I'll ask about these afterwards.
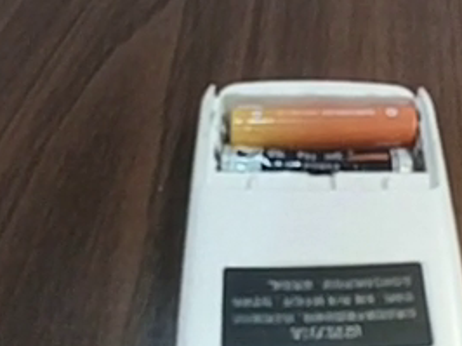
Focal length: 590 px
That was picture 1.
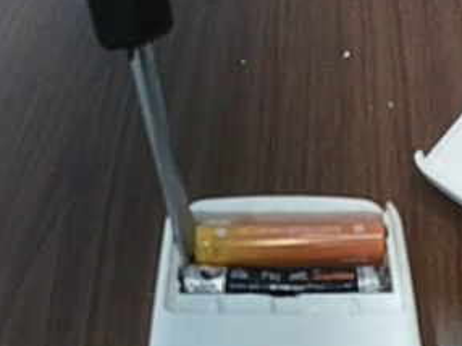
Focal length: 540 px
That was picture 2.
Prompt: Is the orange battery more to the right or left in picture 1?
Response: right

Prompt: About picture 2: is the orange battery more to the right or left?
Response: right

